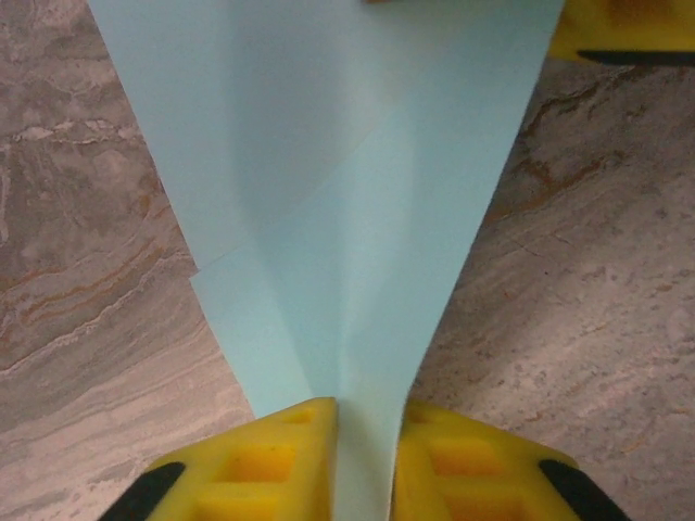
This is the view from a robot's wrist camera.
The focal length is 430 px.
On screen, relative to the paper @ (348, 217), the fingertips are lower.
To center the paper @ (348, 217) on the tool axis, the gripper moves 0.003 m left and 0.038 m up.
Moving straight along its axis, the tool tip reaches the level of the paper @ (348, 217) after 0.026 m.
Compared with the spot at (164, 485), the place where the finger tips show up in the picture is higher.
